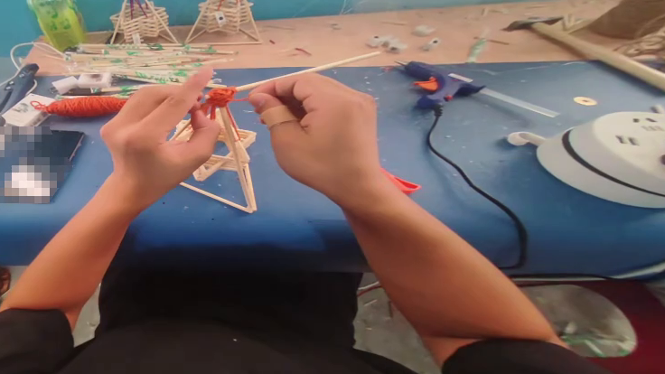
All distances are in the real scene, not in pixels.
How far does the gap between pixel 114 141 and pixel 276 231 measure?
24.2 centimetres

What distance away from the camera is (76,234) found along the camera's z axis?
0.214m

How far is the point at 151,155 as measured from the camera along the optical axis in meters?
0.184

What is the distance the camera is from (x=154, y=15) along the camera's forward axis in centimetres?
44.7

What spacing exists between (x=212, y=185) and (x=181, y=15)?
58.4cm

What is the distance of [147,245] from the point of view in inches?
12.35

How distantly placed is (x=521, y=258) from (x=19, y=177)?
0.626 meters

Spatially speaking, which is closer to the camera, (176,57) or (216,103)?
(216,103)

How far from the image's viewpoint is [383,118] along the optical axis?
51.2cm

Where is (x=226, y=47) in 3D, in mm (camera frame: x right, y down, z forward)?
(-171, -363, 543)

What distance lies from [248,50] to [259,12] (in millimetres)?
174

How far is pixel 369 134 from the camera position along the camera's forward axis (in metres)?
0.250

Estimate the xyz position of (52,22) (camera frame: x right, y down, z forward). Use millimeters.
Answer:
(-455, -411, 352)

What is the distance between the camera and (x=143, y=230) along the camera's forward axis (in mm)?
306

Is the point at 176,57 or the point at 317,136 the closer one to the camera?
the point at 317,136

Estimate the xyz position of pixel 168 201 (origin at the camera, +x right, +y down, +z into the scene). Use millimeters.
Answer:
(-172, 28, 317)

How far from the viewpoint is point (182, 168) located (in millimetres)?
216

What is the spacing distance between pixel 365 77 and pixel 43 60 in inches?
23.89

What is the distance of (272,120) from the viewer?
240 millimetres

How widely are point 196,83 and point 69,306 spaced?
1.076 ft
